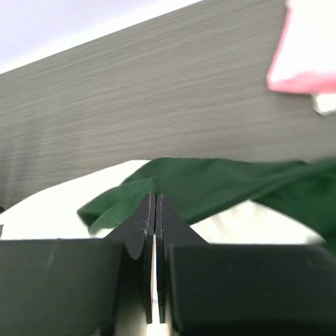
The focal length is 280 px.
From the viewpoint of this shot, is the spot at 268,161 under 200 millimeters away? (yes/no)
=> No.
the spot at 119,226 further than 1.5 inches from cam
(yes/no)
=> Yes.
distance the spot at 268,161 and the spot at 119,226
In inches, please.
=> 11.1
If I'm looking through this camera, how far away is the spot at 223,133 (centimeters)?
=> 37.3
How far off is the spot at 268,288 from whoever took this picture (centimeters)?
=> 3.1
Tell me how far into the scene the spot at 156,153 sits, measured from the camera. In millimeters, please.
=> 412
